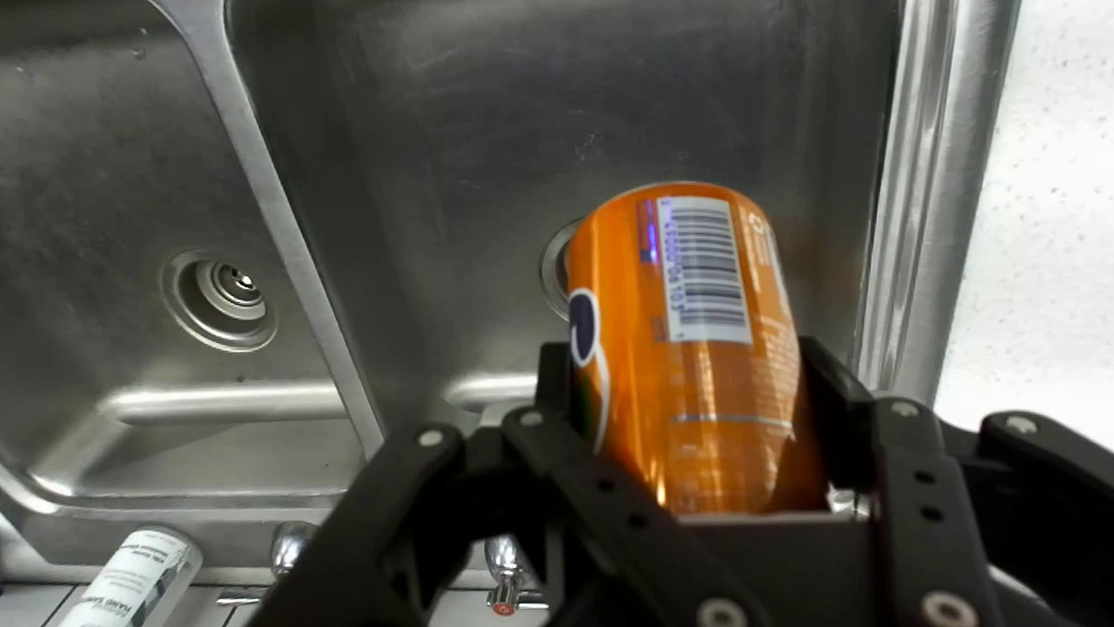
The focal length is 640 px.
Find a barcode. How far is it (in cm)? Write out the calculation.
Position in the image: (706, 297)
Endpoints: (662, 275), (738, 267)
Apparent span = sqrt((738 - 662)^2 + (275 - 267)^2) = 76 px
Physical span ≈ 1.8 cm
Depth = focal length * physical span / apparent span = 640 * 1.8 / 76 = 15.2 cm
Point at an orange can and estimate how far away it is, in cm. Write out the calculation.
Position in the image: (686, 355)
Endpoints: (576, 380), (795, 335)
Apparent span = sqrt((795 - 576)^2 + (380 - 335)^2) = 224 px
Physical span ≈ 5.1 cm
Depth = focal length * physical span / apparent span = 640 * 5.1 / 224 = 14.6 cm
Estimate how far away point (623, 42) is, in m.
0.45
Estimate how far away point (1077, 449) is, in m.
0.11
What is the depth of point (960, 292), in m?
0.39
